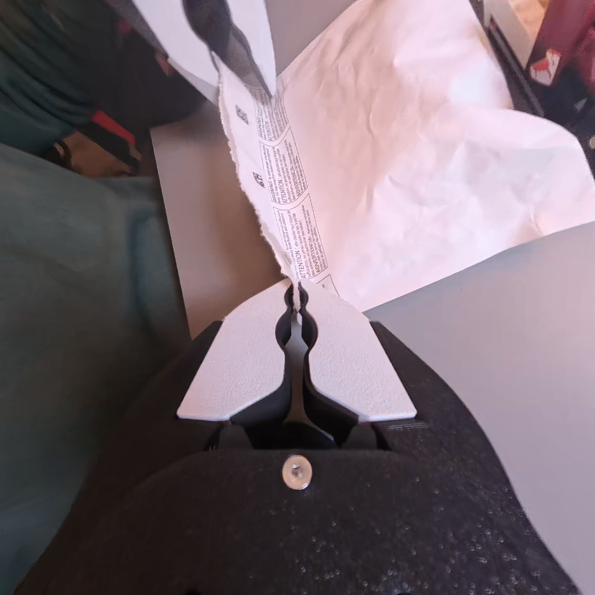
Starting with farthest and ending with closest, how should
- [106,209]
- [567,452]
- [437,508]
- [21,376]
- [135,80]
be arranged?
[135,80] > [106,209] > [21,376] > [567,452] > [437,508]

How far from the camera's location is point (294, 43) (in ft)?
0.662

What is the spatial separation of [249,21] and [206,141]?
10.3cm

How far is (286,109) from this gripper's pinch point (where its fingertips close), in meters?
0.145

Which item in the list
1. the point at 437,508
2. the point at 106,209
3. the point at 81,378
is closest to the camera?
the point at 437,508

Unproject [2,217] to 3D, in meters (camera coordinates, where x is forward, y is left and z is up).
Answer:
(0.181, 0.214, 0.058)

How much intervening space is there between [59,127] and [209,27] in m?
0.244

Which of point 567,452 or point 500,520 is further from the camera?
point 567,452

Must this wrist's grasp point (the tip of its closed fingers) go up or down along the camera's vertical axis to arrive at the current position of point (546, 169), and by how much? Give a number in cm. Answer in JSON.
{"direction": "up", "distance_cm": 4.6}

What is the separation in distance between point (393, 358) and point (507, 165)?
0.102 meters

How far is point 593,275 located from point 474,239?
49mm

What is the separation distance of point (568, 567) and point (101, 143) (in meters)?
1.080

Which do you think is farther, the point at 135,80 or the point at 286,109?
the point at 135,80

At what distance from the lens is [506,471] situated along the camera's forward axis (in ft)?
0.376

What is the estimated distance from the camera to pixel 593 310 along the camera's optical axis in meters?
0.108

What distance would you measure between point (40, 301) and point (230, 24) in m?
0.228

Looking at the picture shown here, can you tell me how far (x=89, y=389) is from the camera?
0.183 m

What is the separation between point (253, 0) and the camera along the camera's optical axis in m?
0.155

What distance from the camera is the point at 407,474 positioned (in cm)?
4.9

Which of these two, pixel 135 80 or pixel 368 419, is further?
pixel 135 80

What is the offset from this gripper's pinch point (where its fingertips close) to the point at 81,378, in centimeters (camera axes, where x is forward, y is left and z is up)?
(3.7, 15.7, -6.7)

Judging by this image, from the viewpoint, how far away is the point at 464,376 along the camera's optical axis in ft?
0.414

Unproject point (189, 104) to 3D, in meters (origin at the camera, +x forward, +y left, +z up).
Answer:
(0.248, 0.108, 0.192)

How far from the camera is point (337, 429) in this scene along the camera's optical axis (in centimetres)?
7.1

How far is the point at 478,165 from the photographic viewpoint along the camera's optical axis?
113 mm

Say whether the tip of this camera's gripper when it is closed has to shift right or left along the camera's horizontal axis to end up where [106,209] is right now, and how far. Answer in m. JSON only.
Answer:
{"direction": "left", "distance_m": 0.184}

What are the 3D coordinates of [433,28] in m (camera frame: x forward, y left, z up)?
(0.130, -0.071, 0.140)
